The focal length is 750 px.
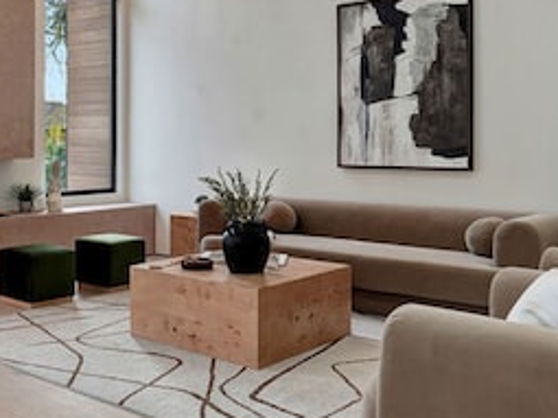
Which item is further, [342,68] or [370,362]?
[342,68]

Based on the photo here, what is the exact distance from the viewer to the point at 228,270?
473 cm

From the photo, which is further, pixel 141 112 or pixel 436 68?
pixel 141 112

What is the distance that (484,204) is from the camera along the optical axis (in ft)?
19.8

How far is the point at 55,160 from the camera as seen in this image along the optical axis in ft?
25.0

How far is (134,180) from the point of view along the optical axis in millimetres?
8172

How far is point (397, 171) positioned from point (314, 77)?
1.12m

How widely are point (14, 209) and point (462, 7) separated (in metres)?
4.34

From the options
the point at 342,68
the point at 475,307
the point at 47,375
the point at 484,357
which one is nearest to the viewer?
the point at 484,357

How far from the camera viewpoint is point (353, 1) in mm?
6456

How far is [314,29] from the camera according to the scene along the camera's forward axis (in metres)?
6.72

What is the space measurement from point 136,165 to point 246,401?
478 cm

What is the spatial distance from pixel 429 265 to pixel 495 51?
1.73m

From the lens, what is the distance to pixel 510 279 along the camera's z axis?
11.7 ft

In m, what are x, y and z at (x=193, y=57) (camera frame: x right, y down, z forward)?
(-0.87, -1.54, 7.52)

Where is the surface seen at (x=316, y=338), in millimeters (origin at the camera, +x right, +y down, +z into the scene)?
(195, 765, 4729)

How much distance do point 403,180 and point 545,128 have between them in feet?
3.65

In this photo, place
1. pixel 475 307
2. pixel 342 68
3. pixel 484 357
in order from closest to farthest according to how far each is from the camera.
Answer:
pixel 484 357
pixel 475 307
pixel 342 68

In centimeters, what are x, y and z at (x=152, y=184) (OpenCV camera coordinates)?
(-137, -26, 801)

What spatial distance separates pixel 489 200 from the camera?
6006 millimetres

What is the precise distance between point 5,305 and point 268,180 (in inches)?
107

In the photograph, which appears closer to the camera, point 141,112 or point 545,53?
point 545,53

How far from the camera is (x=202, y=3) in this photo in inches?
291
